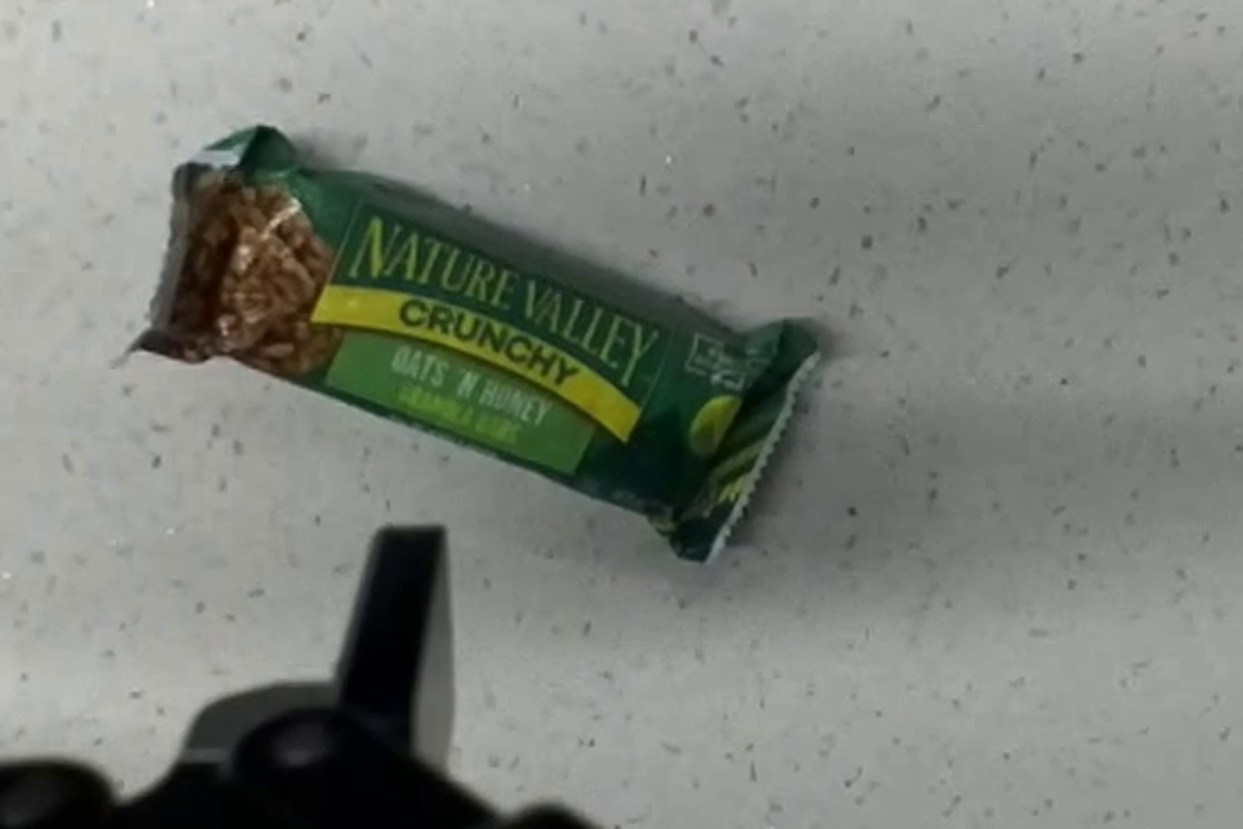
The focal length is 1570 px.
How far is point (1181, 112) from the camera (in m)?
0.33
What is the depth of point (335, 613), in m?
0.34
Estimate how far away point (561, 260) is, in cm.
32.1
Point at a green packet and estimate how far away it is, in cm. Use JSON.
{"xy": [338, 284], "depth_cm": 29.2}
